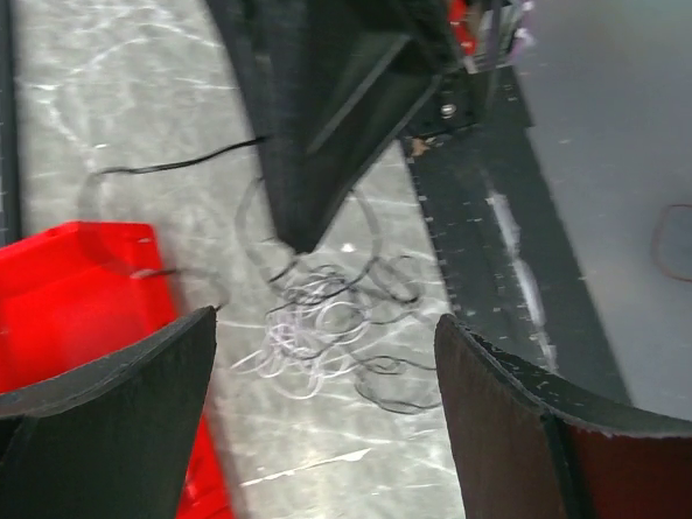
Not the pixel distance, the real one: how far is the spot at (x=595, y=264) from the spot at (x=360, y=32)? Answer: 34.4 centimetres
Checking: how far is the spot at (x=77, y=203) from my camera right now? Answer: 43.4 centimetres
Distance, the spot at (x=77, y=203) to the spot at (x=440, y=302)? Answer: 35.4 centimetres
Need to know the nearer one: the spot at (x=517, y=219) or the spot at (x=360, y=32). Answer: the spot at (x=360, y=32)
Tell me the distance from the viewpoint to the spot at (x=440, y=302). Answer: 40.2 centimetres
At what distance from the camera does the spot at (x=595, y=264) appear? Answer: 40.1 centimetres
